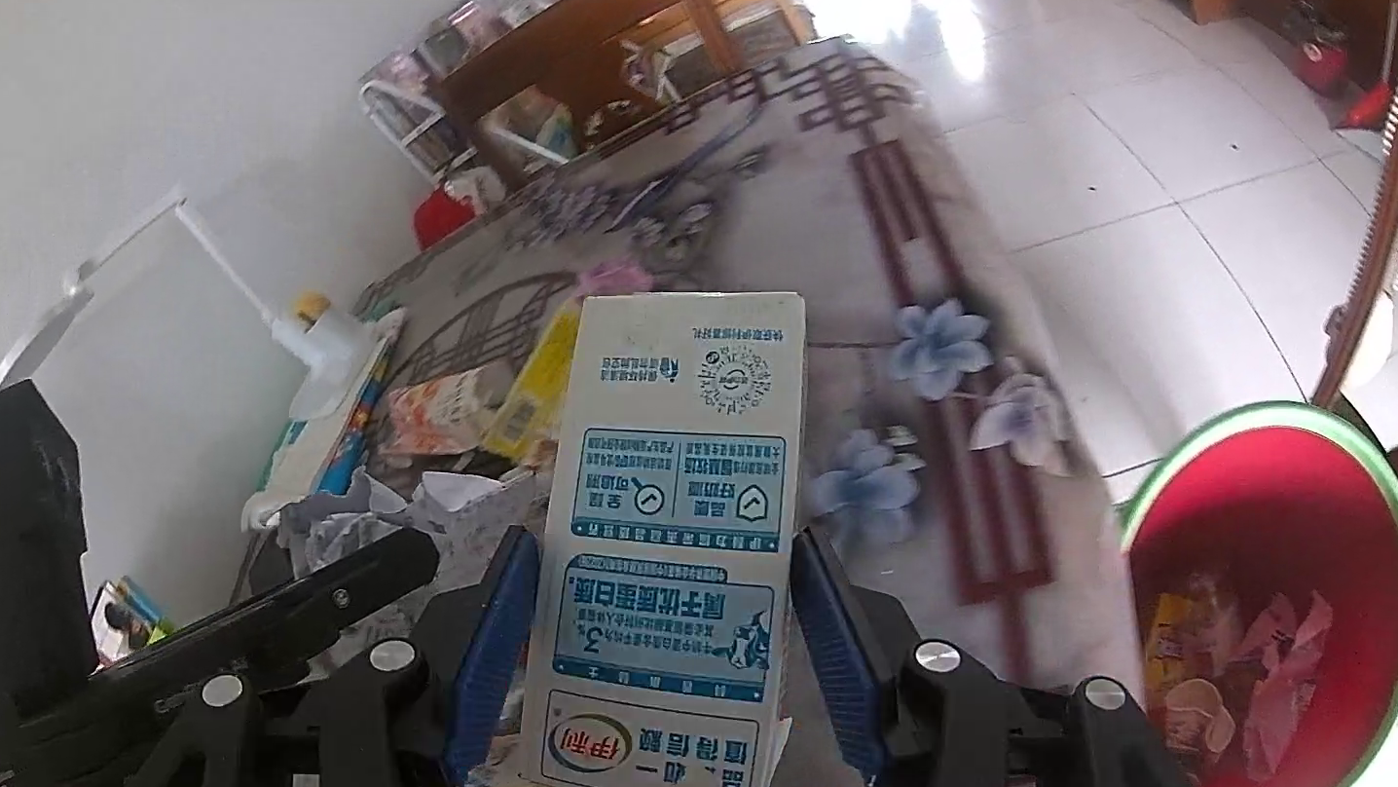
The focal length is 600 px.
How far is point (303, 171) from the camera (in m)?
0.922
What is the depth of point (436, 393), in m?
0.459
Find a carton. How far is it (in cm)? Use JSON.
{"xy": [660, 619], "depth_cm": 10.8}
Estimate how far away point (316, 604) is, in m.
0.128
